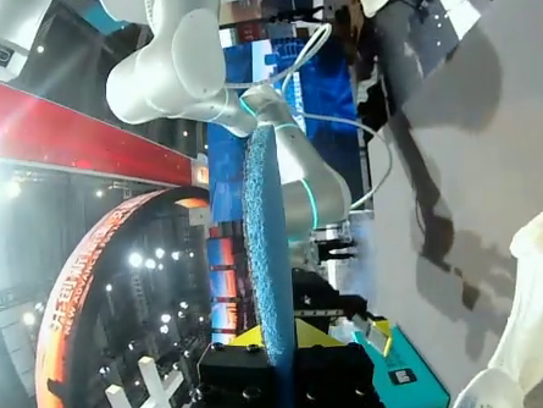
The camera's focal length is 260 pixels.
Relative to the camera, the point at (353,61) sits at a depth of 128 in.
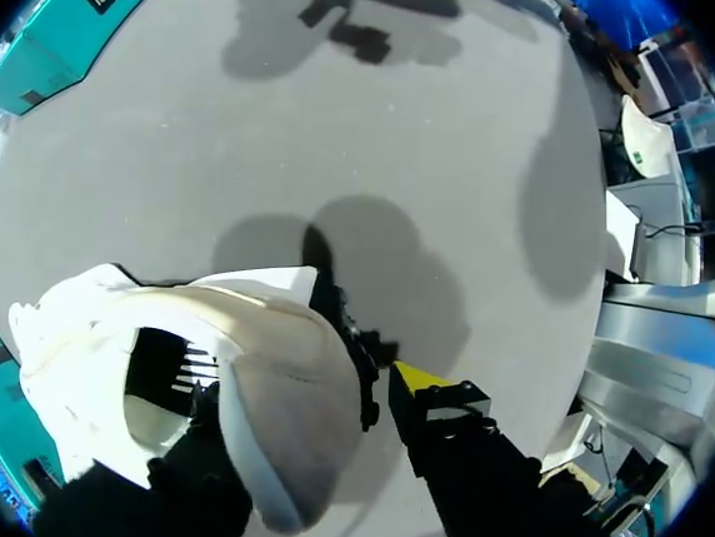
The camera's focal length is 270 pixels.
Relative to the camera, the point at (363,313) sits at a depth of 6 in.
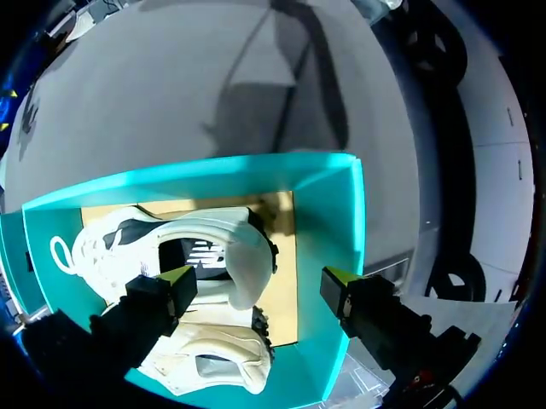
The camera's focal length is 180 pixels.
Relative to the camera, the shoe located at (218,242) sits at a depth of 5 in.
